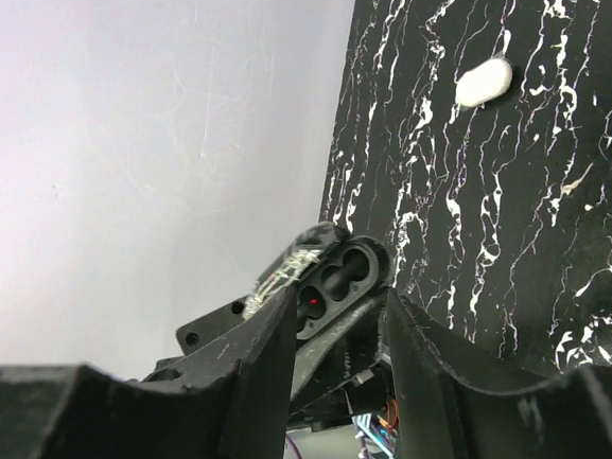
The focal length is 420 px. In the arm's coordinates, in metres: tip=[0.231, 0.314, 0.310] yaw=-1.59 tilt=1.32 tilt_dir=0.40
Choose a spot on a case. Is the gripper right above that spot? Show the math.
Case: at (337, 279)
Spot straight below the gripper: right of the picture
Offset right in the picture: about -0.028 m
Offset up in the picture: about 0.010 m
Picture right, in the arm's axes = (cos(yaw), sin(yaw)) = (cos(-1.59), sin(-1.59)) = (-0.019, -1.000)
Picture up, in the arm's axes = (-sin(yaw), cos(yaw)) = (1.000, -0.019)
Move = offset right * picture right + offset up * picture up = -0.028 * (-0.019, -1.000) + 0.010 * (1.000, -0.019) = (0.011, 0.028) m
Goal = tip + move = (0.231, 0.314) + (0.011, 0.028) = (0.242, 0.342) m
Distance to move = sqrt(0.011^2 + 0.028^2) = 0.030 m
Lined up (within 0.02 m)? 0.030 >= 0.02, so no
